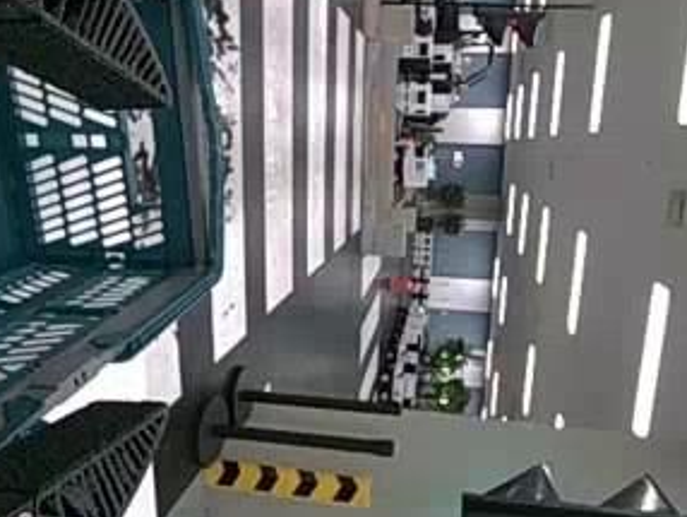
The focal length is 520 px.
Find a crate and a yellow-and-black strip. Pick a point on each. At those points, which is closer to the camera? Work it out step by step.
Crate: pixel (68, 234), depth ≈ 38.9 cm
Yellow-and-black strip: pixel (330, 489), depth ≈ 236.3 cm
Comparison: 38.9 < 236.3
Closer: crate
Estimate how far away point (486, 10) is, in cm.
573.6
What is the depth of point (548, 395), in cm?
723.7
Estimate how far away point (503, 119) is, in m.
12.808
